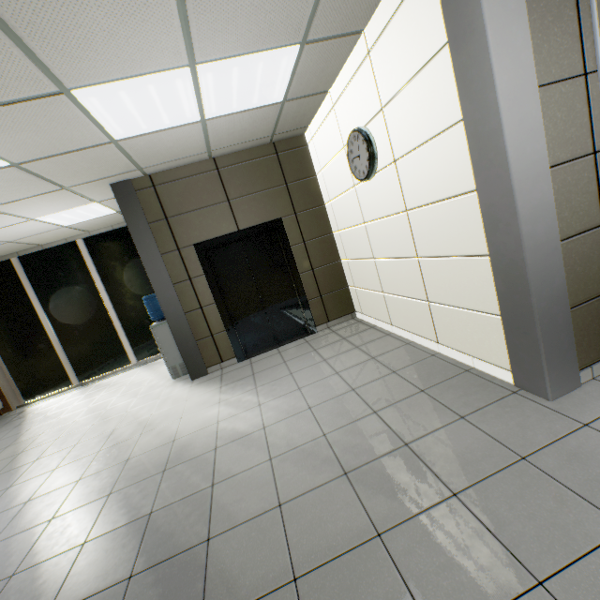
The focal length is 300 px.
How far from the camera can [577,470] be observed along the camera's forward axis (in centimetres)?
167

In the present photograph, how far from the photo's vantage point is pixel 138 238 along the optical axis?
4609mm

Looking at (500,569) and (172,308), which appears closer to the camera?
(500,569)

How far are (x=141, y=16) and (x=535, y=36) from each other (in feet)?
8.09

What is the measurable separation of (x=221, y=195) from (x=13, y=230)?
144 inches

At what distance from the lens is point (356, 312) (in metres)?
5.52

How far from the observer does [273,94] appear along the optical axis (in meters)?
3.38

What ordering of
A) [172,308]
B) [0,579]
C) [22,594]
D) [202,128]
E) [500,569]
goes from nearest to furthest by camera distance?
1. [500,569]
2. [22,594]
3. [0,579]
4. [202,128]
5. [172,308]

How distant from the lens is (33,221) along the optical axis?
4.99 meters

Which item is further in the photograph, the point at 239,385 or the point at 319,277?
the point at 319,277

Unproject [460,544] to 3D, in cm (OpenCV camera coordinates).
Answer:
(80, 122, 150)

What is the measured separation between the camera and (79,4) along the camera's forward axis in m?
1.70

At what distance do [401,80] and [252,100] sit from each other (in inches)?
65.8

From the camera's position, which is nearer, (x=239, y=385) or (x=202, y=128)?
(x=202, y=128)

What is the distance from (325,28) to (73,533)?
15.4 ft

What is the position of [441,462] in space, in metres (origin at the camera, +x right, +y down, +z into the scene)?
(0.94, 1.08, 1.99)

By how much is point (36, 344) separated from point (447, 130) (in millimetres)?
8997

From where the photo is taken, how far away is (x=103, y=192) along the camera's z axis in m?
4.71

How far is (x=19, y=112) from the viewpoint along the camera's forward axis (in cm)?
240

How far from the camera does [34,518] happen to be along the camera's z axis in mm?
2764

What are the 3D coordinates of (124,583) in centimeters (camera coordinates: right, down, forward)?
(-109, 176, 186)

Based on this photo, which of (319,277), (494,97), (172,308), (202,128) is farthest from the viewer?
(319,277)

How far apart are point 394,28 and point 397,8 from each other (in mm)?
116
